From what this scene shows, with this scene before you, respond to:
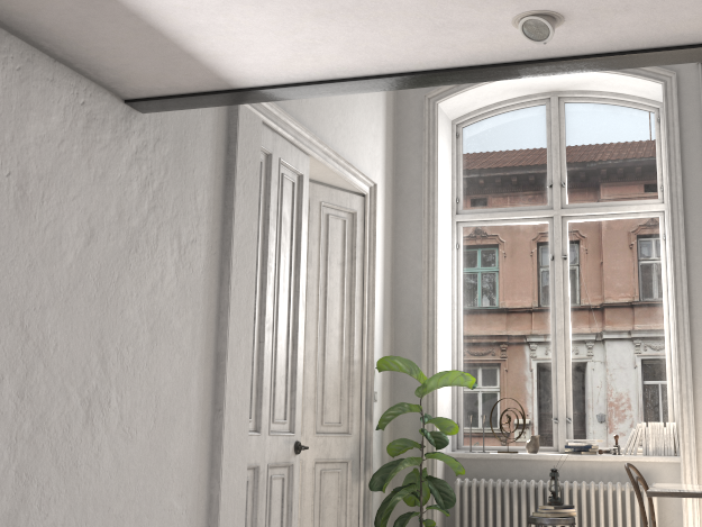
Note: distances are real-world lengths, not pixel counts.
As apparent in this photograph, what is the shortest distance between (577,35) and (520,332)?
4.84 metres

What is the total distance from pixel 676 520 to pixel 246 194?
13.5 feet

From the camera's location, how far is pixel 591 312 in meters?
7.92

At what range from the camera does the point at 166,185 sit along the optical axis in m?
4.65

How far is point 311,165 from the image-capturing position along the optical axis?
6.67 m

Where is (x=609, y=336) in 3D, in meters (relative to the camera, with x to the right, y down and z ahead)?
(2.05, 0.58, 7.85)

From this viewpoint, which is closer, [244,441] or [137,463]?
[137,463]

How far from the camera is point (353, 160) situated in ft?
23.5

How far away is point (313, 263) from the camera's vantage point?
22.8 feet

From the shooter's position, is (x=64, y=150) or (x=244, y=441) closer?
(x=64, y=150)

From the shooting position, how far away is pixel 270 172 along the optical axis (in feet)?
19.1

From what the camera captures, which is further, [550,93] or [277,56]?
[550,93]

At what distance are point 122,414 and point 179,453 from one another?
0.52 meters

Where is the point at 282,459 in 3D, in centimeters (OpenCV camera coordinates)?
(-39, 113, 585)

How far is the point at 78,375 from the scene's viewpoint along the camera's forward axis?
397cm

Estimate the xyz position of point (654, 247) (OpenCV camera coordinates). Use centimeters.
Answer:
(242, -12, 784)

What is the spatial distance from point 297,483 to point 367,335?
1.55 metres

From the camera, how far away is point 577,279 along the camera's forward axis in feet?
26.3

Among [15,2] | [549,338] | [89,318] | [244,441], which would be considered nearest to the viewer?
[15,2]

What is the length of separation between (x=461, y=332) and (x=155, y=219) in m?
4.17

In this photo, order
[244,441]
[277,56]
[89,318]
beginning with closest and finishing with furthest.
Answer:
[277,56] → [89,318] → [244,441]

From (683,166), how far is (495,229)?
1.65 m

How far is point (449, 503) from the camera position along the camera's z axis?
7.00 m
